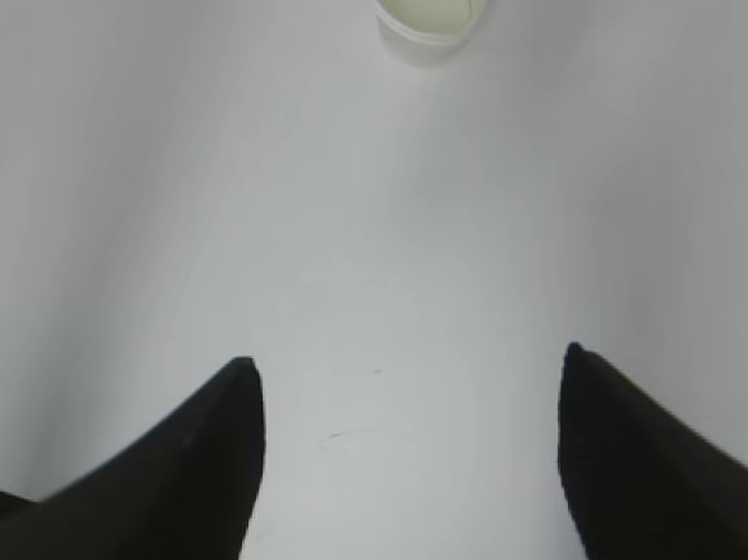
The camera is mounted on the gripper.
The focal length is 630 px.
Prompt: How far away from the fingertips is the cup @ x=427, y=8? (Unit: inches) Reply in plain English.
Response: Looks like 12.8 inches.

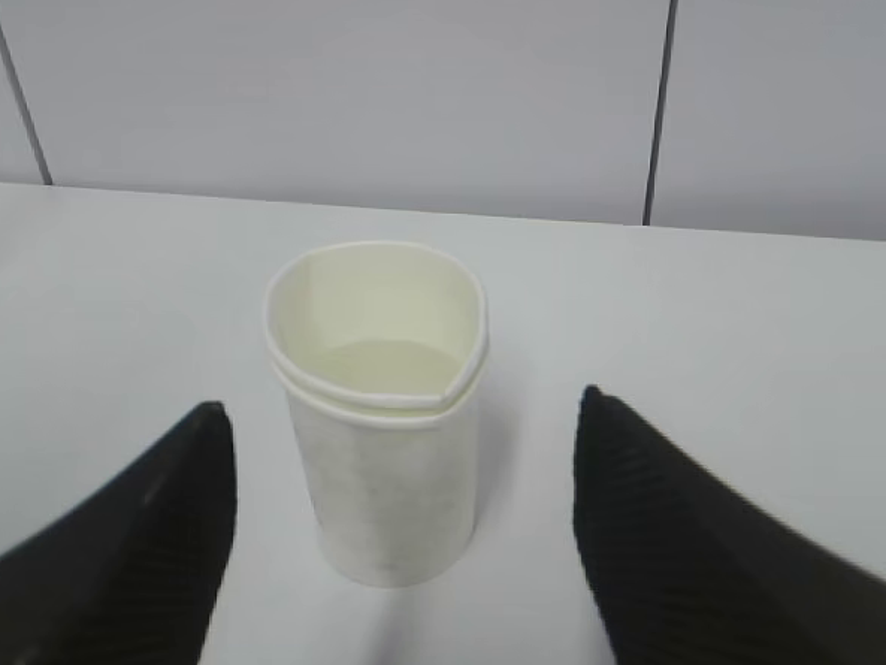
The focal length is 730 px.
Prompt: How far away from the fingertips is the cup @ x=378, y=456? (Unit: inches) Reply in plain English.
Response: Looks like 2.9 inches.

